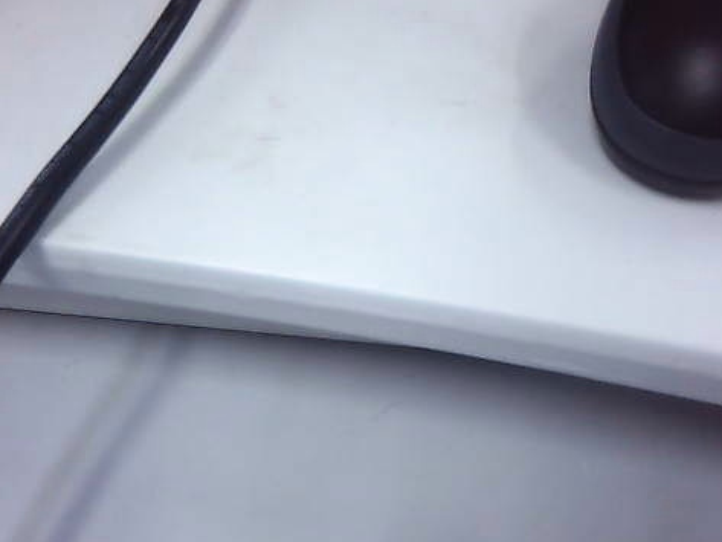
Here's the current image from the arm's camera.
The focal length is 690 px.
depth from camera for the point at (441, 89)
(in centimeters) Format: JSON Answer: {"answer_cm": 17.8}
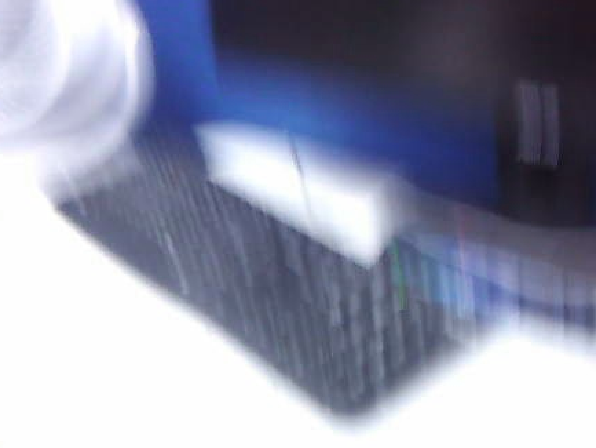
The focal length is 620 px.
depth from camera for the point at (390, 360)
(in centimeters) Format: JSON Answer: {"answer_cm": 37.1}
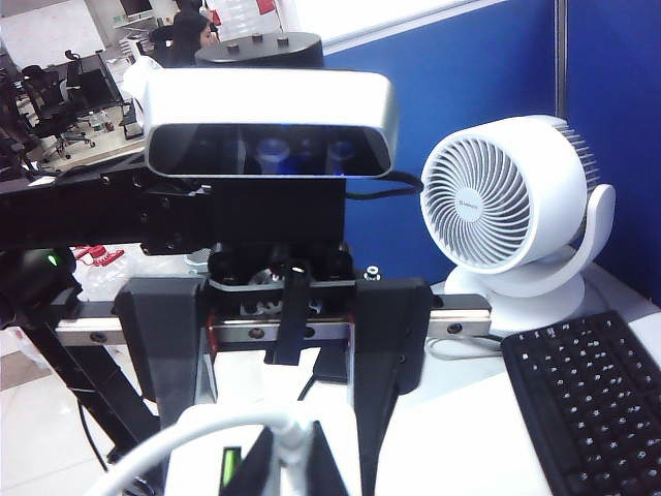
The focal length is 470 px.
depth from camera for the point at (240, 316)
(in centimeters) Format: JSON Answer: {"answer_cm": 19.0}
